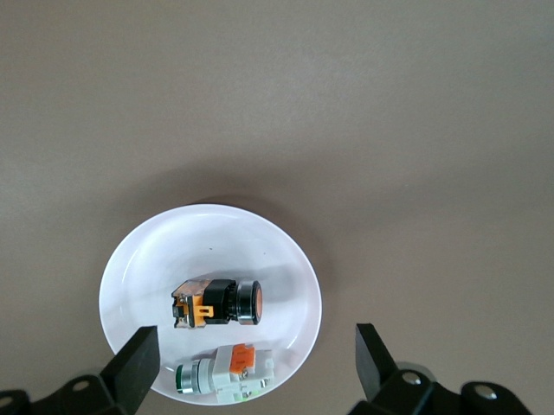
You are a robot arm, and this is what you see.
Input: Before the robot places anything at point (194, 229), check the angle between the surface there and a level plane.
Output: 2 degrees
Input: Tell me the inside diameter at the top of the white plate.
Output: 0.179 m
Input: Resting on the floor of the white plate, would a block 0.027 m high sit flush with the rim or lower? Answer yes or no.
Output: no
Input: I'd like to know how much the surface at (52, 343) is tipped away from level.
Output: 0 degrees
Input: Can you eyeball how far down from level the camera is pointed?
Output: 78 degrees
